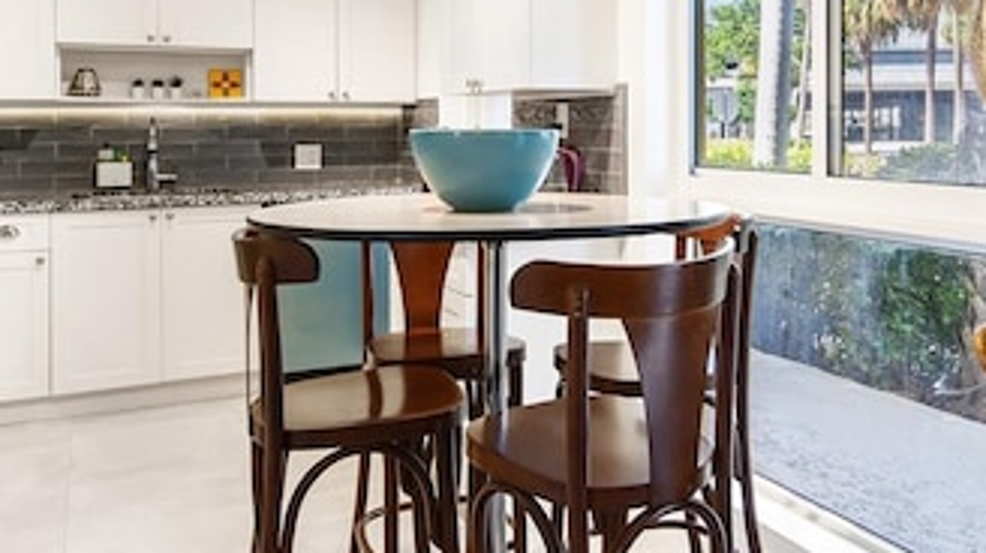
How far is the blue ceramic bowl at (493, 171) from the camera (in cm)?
181.3
